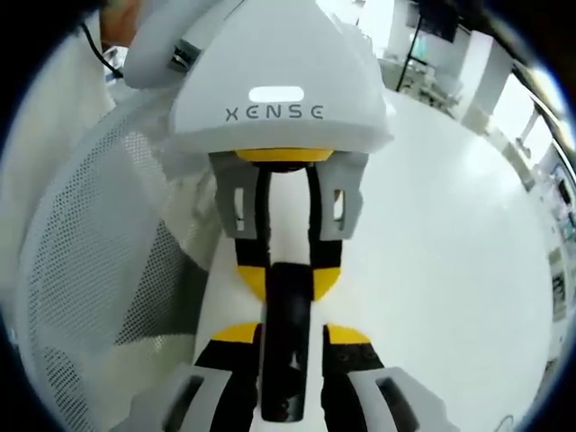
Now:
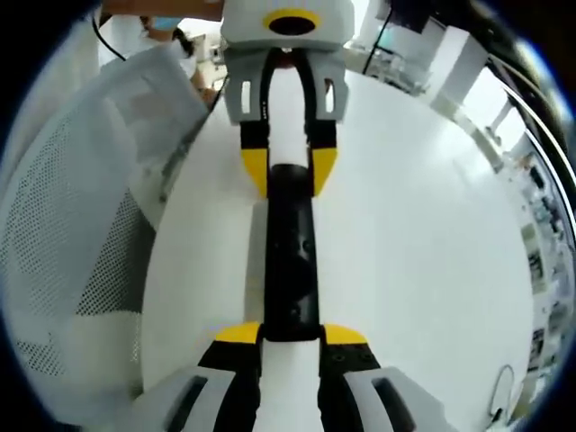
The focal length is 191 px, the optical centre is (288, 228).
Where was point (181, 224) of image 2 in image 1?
[221, 316]
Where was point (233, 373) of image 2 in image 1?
on the gripper
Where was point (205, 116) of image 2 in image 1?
hidden
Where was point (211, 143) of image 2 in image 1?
hidden
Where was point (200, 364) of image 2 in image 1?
on the gripper
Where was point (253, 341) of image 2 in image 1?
on the gripper
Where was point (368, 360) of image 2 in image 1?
on the gripper
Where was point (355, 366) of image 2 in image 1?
on the gripper
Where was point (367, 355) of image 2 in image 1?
on the gripper
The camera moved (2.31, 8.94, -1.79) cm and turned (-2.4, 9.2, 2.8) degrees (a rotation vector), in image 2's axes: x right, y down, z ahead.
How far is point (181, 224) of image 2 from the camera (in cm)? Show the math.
Same point in image 1: (221, 316)
Lens distortion: too large to triangulate
Depth ≈ 17.7 cm
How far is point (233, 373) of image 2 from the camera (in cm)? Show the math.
Same point in image 1: it moves with the camera, so can't triangulate
Depth ≈ 5.5 cm
